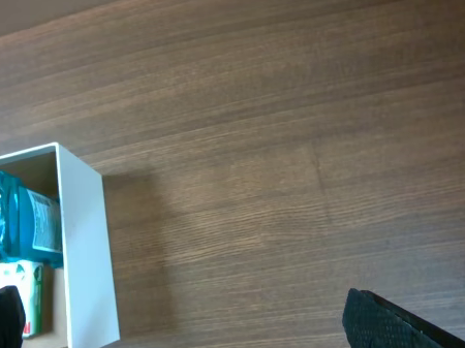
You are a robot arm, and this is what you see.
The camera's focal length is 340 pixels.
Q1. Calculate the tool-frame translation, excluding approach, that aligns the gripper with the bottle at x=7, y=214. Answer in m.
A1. The sideways and vertical offset from the gripper's axis to the bottle at x=7, y=214 is 0.146m left and 0.062m down.

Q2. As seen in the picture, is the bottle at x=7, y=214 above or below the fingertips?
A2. In the picture, the bottle at x=7, y=214 is above the fingertips.

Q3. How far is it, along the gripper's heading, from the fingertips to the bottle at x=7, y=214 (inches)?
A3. It's 6.1in.

